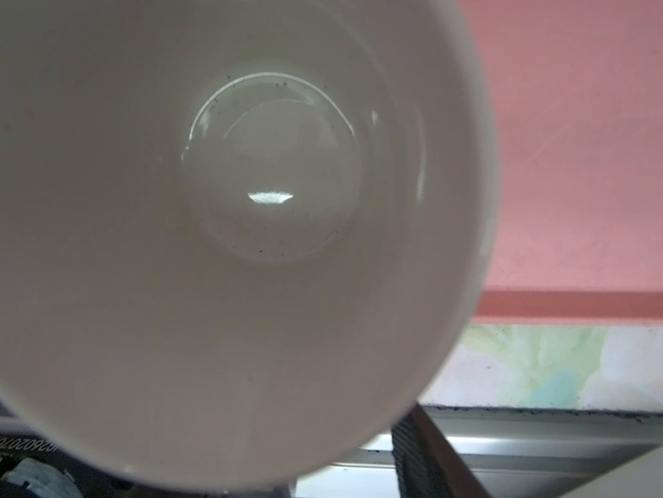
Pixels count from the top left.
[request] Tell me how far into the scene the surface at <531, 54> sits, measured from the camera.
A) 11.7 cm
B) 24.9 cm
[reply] A
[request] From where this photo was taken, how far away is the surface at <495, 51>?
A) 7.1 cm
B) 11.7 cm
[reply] B
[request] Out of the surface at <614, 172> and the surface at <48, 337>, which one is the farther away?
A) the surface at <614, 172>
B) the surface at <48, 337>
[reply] A
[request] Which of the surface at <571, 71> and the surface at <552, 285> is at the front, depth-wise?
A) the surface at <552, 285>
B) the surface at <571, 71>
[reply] B
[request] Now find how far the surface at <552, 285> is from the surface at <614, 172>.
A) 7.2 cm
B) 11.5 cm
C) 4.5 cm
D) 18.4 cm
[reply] C
